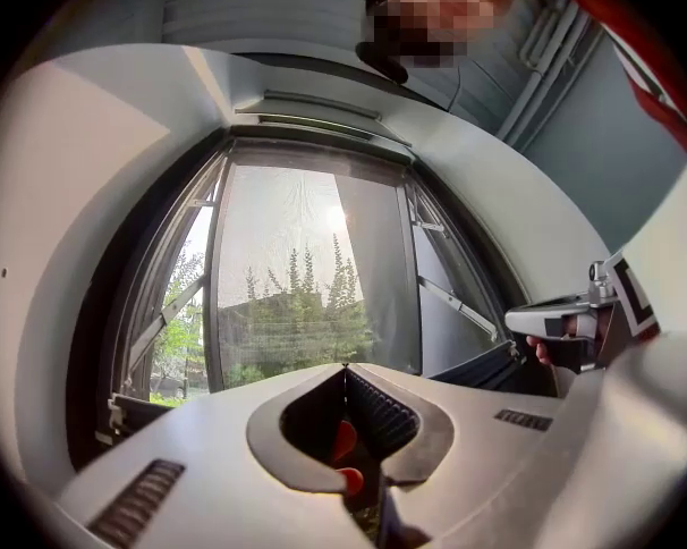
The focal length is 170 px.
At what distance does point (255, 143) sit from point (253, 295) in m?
0.496

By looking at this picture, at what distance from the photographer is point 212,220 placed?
417 mm

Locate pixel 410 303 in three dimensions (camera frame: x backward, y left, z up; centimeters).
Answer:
(-59.7, -24.8, -10.6)

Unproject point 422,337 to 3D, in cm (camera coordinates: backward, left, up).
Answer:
(-56.8, -28.7, -23.0)

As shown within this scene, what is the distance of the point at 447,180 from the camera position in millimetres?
508

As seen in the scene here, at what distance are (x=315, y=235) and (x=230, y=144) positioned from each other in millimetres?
422

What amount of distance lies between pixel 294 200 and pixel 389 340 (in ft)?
1.932

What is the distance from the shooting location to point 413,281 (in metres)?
0.597

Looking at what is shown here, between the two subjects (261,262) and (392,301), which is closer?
(261,262)

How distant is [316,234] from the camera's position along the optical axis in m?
0.548

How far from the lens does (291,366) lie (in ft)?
1.530

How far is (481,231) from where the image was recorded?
1.274 ft

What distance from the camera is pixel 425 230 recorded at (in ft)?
1.912

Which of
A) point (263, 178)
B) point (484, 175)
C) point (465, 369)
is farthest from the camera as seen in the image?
point (263, 178)

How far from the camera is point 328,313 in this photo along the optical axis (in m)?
0.524

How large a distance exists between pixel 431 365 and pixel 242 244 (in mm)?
758

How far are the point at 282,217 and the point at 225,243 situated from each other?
0.637 ft

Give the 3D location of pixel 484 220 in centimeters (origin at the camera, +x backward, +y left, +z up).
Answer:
(-39.4, -40.2, 15.7)

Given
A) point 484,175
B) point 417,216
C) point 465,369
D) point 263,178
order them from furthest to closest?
1. point 417,216
2. point 263,178
3. point 484,175
4. point 465,369

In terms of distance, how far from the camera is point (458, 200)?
0.455m

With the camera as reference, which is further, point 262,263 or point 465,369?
point 262,263

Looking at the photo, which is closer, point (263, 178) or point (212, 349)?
point (212, 349)

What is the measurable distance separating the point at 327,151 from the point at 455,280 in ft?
1.988
